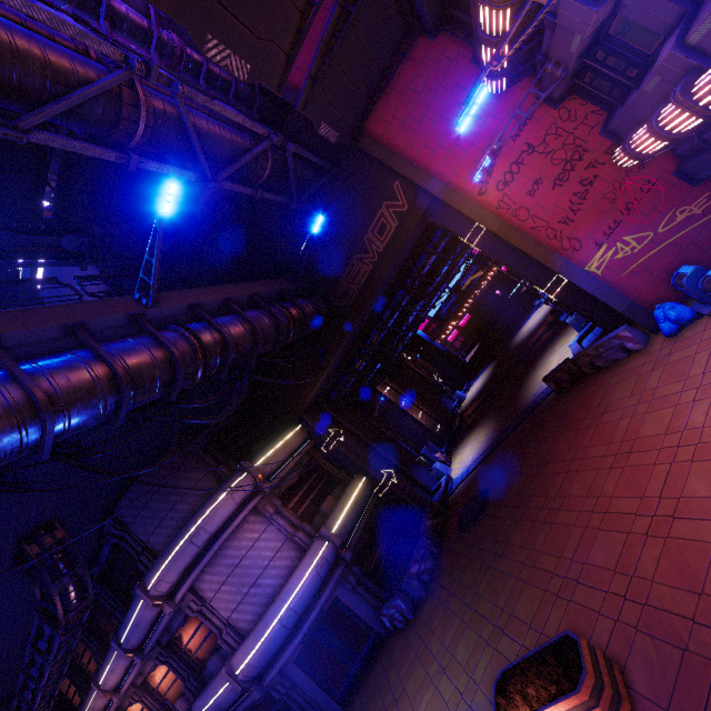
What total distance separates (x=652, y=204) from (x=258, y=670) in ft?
69.1

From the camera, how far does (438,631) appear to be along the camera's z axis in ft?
38.2

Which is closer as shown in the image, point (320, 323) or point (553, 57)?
point (553, 57)

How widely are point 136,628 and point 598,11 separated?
24.6 meters

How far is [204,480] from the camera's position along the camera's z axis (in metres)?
16.1

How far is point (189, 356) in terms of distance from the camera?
972 centimetres

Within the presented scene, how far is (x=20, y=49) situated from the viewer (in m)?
6.06

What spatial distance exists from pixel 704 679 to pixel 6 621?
71.7ft

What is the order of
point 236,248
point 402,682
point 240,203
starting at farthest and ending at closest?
point 236,248 → point 240,203 → point 402,682

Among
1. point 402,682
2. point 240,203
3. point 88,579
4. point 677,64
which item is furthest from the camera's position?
point 240,203

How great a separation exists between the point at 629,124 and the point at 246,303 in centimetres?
1327

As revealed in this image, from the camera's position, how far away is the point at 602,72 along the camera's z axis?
373 inches

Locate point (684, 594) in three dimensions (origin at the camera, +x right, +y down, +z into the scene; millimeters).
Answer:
(5433, 3949, 5863)

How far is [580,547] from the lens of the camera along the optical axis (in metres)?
8.57

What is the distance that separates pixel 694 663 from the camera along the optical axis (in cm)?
515

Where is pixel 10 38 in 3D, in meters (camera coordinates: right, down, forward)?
(-5.77, -5.30, 5.95)

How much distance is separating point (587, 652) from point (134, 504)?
16.4 metres

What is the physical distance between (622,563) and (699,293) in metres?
7.76

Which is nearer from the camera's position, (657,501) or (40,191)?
(657,501)

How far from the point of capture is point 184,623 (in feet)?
52.7

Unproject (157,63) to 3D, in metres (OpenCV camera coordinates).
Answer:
(-5.41, -7.95, 9.70)

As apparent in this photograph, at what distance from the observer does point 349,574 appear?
610 inches

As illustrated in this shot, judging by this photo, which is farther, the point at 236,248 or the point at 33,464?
the point at 236,248
